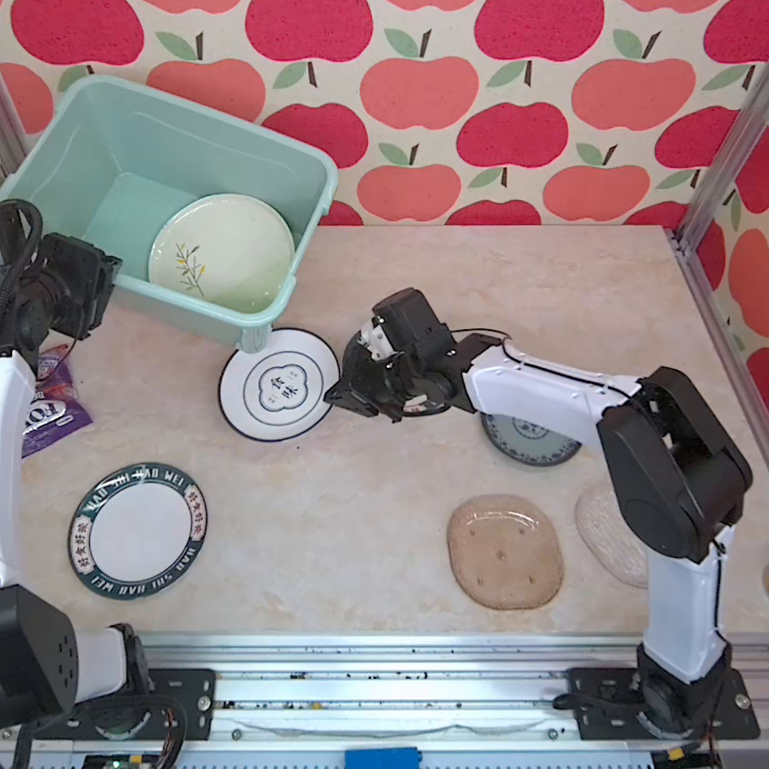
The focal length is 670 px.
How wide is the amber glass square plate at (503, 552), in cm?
14.6
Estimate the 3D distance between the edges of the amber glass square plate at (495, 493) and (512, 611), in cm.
14.5
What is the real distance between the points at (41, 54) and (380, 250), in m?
0.632
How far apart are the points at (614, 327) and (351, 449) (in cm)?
48.7
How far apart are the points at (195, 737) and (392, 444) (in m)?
0.430
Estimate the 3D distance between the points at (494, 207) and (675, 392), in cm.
73.9
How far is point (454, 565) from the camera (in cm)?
84.6
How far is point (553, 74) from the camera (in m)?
1.046
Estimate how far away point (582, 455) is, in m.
0.949
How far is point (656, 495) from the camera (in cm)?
51.1
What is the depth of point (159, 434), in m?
0.981
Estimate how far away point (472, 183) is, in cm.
120.3
